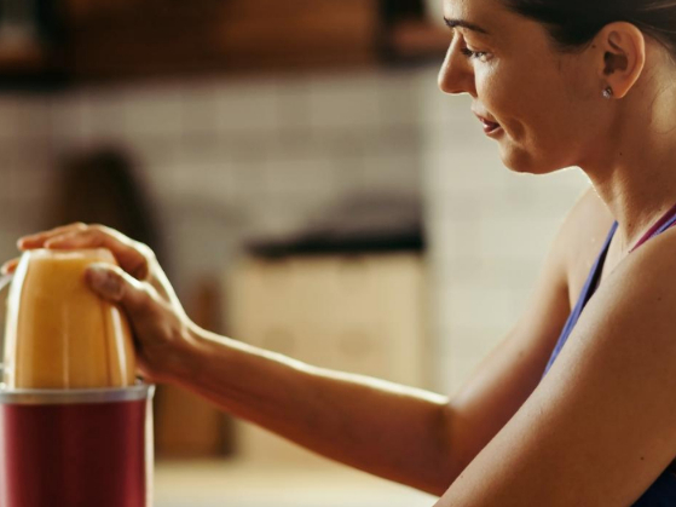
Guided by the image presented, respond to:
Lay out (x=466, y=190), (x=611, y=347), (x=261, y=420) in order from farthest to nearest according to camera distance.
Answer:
(x=466, y=190) > (x=261, y=420) > (x=611, y=347)

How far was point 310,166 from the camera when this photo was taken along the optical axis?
3664mm

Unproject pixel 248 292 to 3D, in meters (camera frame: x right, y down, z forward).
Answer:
(-0.19, 0.08, 3.51)

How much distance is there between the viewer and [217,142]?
12.3ft

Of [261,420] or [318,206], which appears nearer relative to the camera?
[261,420]

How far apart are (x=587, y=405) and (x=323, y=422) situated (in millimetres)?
564

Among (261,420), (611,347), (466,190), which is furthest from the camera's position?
(466,190)

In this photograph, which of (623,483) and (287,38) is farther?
(287,38)

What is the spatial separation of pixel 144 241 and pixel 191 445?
1.56ft

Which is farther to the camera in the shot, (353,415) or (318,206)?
(318,206)

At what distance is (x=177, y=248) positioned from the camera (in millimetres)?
3803

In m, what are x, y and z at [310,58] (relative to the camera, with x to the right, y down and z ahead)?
(-0.05, -0.39, 3.32)

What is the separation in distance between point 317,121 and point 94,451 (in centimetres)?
221

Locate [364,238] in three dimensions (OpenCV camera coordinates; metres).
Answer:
(0.05, -0.03, 3.46)

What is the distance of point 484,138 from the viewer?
325 centimetres

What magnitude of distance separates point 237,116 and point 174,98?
0.16 m

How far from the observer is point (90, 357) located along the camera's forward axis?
59.0 inches

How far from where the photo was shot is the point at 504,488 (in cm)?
135

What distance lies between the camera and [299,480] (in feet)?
10.8

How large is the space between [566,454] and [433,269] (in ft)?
6.63

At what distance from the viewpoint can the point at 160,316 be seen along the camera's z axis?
1678 millimetres

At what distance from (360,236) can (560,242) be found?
5.45ft

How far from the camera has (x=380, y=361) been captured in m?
3.40
